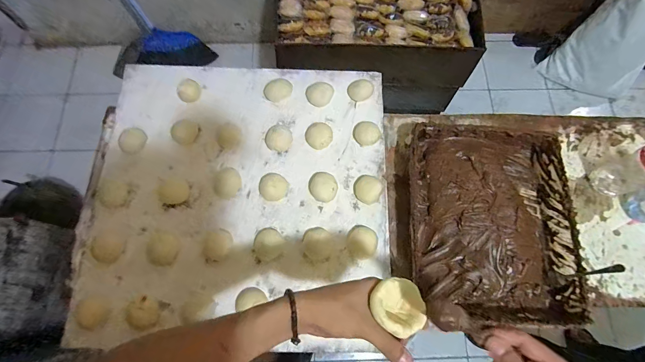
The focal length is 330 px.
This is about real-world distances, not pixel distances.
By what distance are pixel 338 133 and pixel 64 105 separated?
1.864 metres

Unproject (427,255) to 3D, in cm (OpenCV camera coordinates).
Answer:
(20.0, 14.2, 62.4)

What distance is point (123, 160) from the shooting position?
0.678 meters

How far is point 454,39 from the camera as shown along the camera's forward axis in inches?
44.44

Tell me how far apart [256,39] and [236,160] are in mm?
1296

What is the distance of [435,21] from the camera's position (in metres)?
1.156

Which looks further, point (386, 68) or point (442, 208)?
point (386, 68)

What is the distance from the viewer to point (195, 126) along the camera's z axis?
707mm

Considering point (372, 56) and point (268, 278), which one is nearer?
point (268, 278)

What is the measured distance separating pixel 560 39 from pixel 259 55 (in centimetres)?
159.7

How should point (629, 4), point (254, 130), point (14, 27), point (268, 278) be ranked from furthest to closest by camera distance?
1. point (14, 27)
2. point (629, 4)
3. point (254, 130)
4. point (268, 278)

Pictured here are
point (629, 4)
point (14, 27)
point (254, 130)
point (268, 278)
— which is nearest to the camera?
point (268, 278)

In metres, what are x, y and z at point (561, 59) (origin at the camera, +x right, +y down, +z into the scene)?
(1.252, -0.639, 1.722)

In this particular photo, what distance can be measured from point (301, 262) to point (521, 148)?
19.60 inches

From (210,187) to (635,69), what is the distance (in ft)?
6.925

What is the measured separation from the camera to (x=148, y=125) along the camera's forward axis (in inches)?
27.36

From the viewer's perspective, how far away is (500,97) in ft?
5.702

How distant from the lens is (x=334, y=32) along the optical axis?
3.714ft

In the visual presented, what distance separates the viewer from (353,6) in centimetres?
118.3

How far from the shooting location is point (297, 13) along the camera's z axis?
1.150m

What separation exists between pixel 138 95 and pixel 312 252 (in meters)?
0.511

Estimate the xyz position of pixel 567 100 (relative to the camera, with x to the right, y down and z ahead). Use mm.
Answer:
(1326, -437, 1781)
